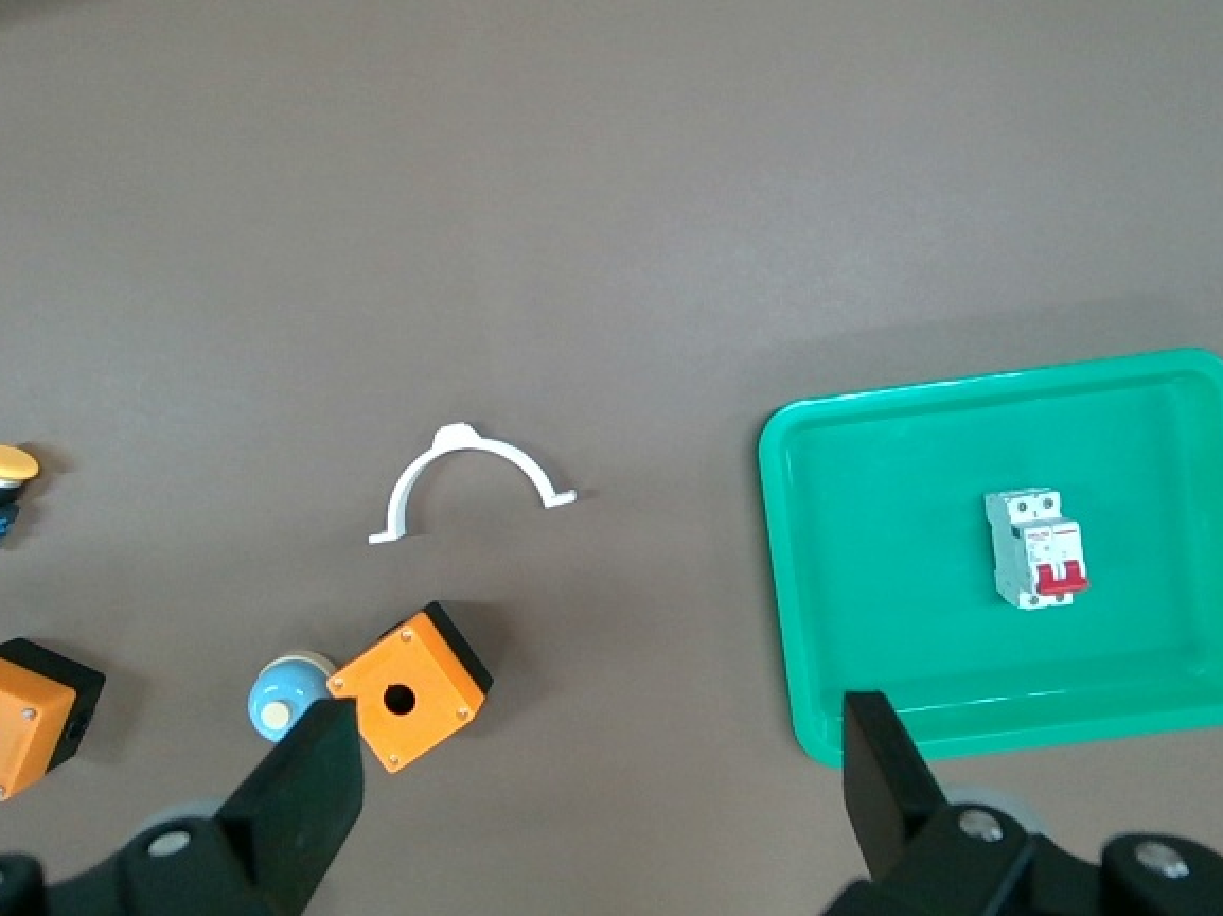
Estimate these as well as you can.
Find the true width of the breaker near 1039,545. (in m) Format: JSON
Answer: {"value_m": 0.056}
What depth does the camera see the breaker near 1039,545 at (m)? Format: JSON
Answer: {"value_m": 0.528}
